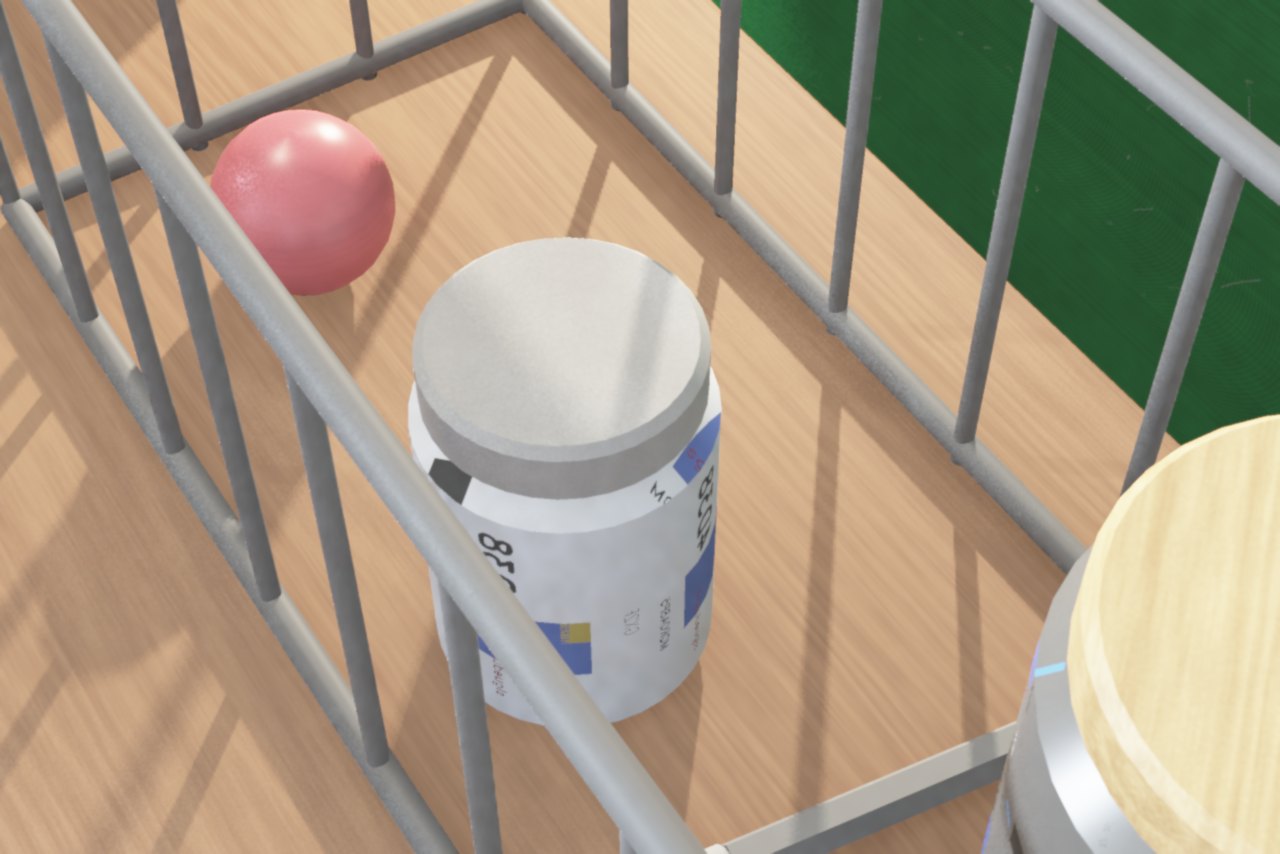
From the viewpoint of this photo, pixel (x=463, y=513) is 0.375m away.
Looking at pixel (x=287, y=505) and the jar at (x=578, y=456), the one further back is pixel (x=287, y=505).
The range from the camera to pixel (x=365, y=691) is 0.392m.
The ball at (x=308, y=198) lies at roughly 0.475m from the camera.
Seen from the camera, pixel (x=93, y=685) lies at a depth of 0.436m.
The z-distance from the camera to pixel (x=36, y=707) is 0.433m.
